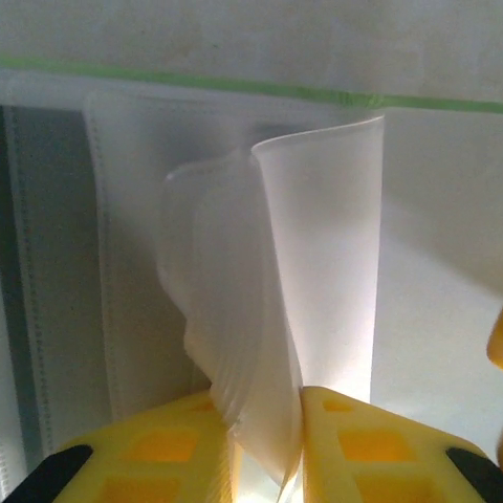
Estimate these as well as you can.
fingertips to the dark card seen at x=12, y=262:
6.0 centimeters
